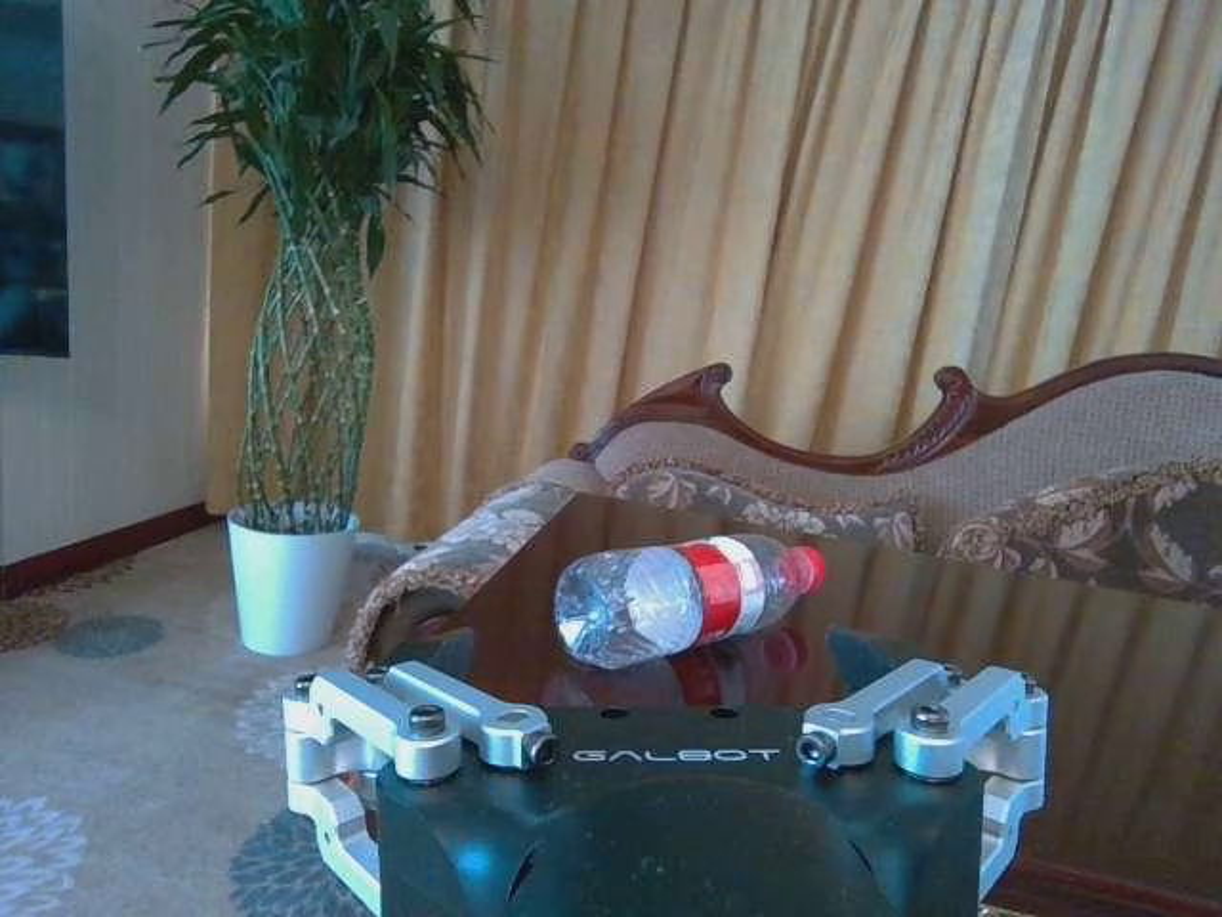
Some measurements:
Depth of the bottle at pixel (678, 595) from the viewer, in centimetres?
41.8 cm
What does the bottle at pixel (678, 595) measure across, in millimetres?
60 mm
